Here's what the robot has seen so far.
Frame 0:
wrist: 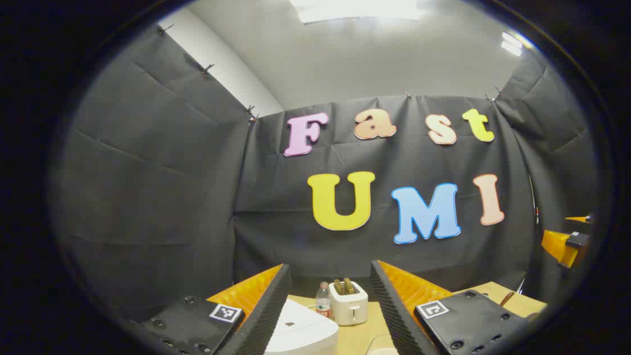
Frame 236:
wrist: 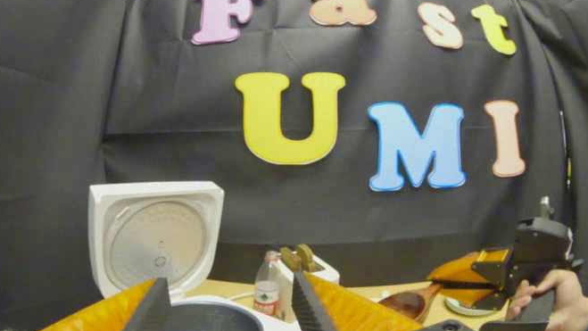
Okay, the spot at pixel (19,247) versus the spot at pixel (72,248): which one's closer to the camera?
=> spot at pixel (19,247)
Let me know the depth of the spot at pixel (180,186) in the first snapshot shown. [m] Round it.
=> 0.76
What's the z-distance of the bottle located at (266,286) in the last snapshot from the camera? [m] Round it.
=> 0.67
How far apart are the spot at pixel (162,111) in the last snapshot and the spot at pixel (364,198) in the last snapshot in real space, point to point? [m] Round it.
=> 0.81
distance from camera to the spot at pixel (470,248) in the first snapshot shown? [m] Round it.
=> 0.62
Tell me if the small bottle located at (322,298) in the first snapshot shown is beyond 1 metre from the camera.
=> no
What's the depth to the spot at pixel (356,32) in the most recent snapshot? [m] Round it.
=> 0.99
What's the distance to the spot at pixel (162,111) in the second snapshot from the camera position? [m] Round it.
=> 0.97
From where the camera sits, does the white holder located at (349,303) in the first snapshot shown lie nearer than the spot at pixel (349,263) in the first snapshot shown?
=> yes
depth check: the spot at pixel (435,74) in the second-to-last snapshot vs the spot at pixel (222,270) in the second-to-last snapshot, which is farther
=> spot at pixel (435,74) in the second-to-last snapshot
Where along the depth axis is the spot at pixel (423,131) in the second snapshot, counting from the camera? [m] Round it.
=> 0.95
